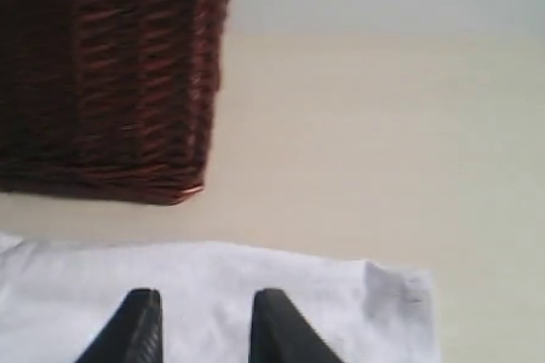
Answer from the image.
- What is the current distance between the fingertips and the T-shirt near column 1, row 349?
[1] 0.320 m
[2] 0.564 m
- 1
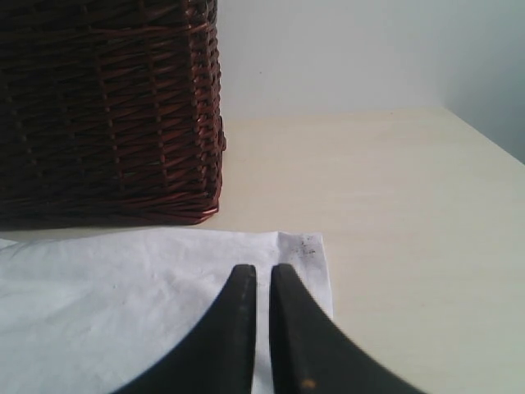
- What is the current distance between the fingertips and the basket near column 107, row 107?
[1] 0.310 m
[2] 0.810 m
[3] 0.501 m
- 1
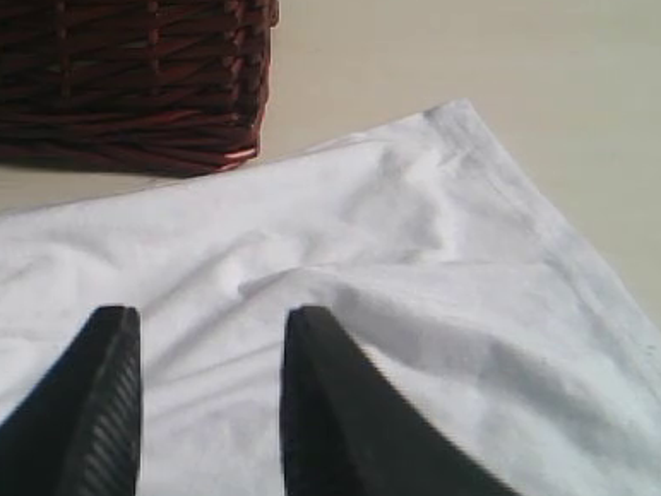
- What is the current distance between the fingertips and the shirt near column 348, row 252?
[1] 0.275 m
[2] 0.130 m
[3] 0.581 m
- 1
